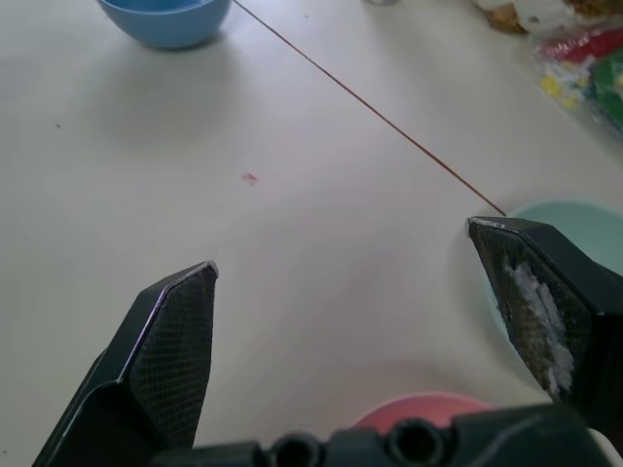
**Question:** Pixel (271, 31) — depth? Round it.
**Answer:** That's 37 centimetres.

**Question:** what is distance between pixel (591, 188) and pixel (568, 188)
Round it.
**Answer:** ~2 centimetres

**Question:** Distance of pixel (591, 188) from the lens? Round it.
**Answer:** I'd say 32 centimetres.

